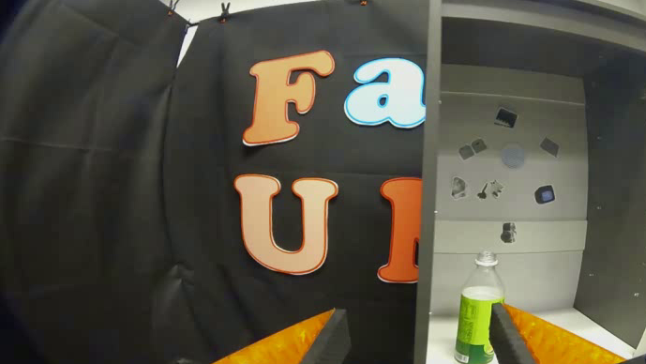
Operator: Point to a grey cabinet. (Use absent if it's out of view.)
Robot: 427,210
